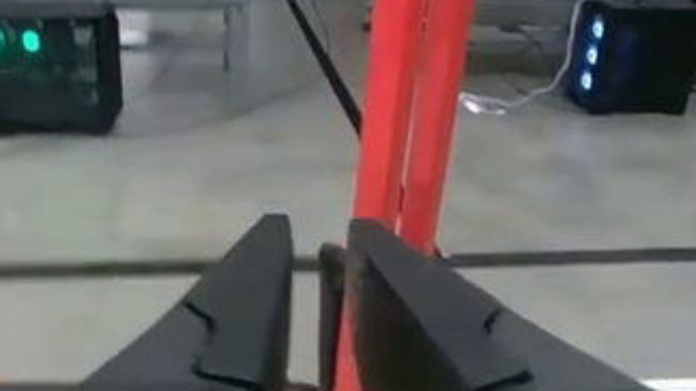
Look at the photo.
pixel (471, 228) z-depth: 221.6 cm
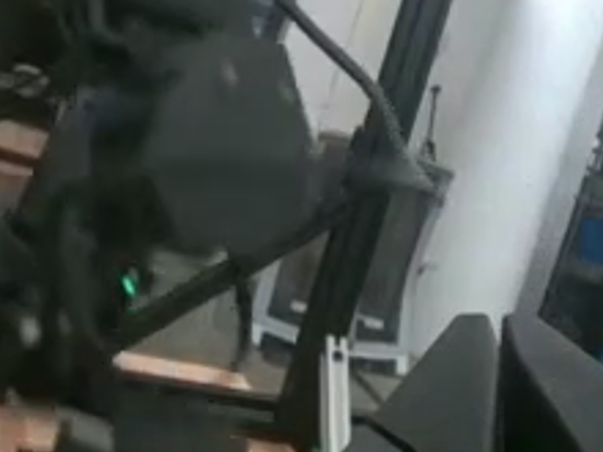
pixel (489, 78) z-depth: 414.1 cm
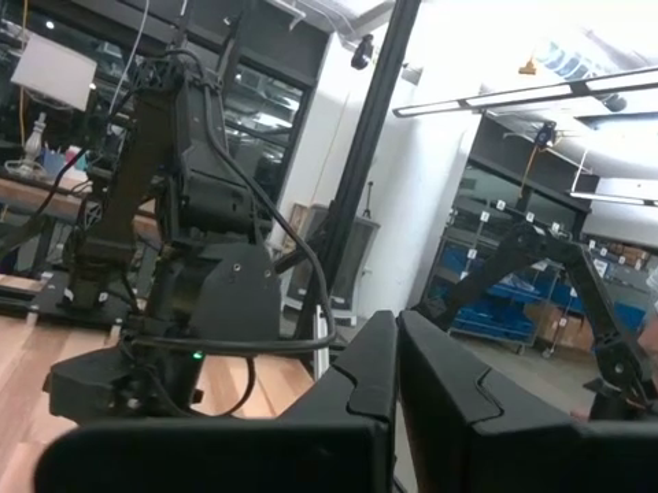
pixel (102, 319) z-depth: 68.7 cm
